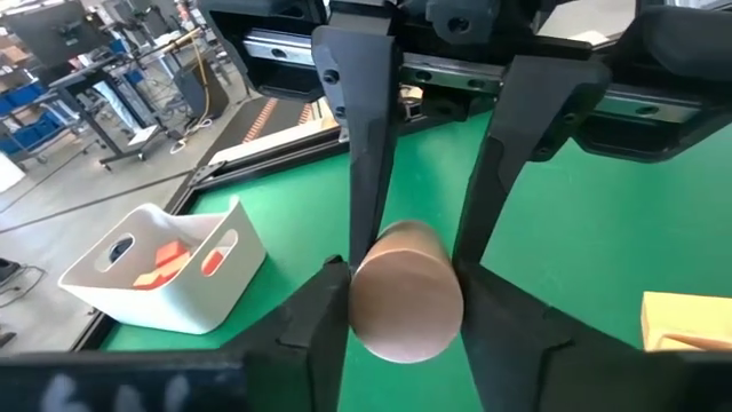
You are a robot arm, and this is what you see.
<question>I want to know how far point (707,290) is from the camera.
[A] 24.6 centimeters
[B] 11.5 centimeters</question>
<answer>A</answer>
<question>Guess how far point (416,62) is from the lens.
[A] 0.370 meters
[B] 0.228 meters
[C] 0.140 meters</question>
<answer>C</answer>
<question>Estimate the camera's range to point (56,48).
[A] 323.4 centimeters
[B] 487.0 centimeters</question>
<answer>A</answer>
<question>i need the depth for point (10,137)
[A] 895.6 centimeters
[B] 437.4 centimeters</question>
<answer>B</answer>
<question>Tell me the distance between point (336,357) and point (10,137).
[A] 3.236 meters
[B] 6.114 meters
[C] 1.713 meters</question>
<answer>B</answer>
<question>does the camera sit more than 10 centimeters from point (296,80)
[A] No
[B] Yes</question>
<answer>B</answer>
